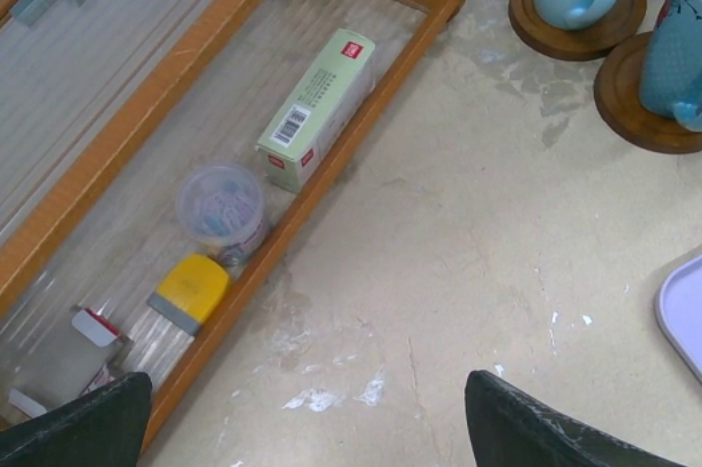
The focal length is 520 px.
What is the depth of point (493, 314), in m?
0.368
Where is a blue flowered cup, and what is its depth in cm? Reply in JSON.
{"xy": [699, 55], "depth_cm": 32.3}
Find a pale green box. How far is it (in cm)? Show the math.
Pixel: (303, 131)
Endpoints: (269, 178), (368, 38)
Apparent span = sqrt((368 - 269)^2 + (178 - 38)^2) = 171 px
Actual span ≈ 12.5 cm
Depth = focal length * actual span / apparent span = 520 * 12.5 / 171 = 38.0 cm
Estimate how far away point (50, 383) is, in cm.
36.8
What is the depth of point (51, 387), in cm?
36.6
